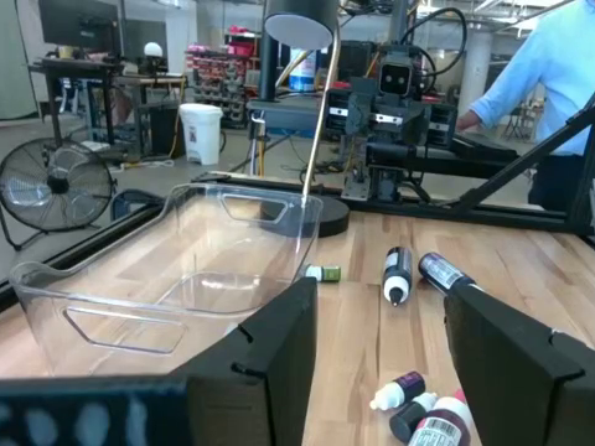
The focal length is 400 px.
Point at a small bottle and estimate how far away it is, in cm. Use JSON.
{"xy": [404, 388], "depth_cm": 31.1}
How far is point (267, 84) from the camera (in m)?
1.200
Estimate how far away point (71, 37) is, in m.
2.901
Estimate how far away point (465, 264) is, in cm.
58.0
